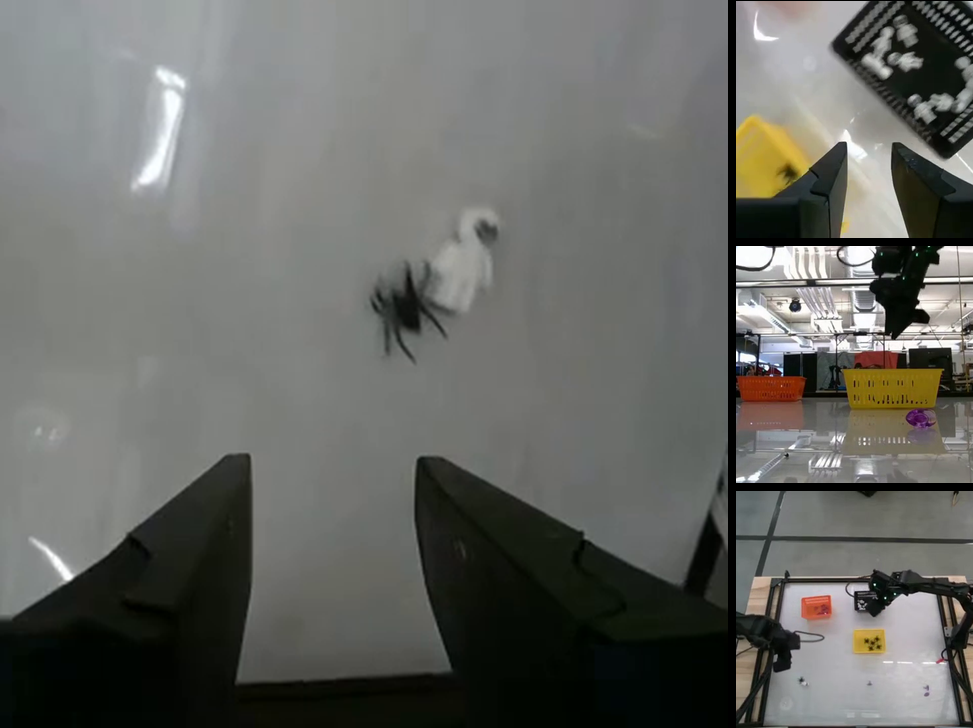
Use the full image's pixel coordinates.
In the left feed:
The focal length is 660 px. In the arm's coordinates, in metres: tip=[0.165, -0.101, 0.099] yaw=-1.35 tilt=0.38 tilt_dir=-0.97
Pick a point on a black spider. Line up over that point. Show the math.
Black spider: pixel (399, 309)
Spot straight below the gripper: (192, 367)
Offset right in the image ≈ 0.072 m
Offset up in the image ≈ 0.015 m
Image right, in the arm's axes = (cos(yaw), sin(yaw)) = (cos(-1.35), sin(-1.35)) = (0.219, -0.976)
Image up, in the arm's axes = (-sin(yaw), cos(yaw)) = (0.976, 0.219)
Move = offset right × image right + offset up × image up = 0.072 × (0.219, -0.976) + 0.015 × (0.976, 0.219) = (0.030, -0.067) m
New position = tip + move = (0.165, -0.101) + (0.030, -0.067) = (0.195, -0.168) m
Distance to move = √(0.030² + (-0.067)²) = 0.073 m
Lined up before moving (within 0.02 m)? 0.073 ≥ 0.02, so no
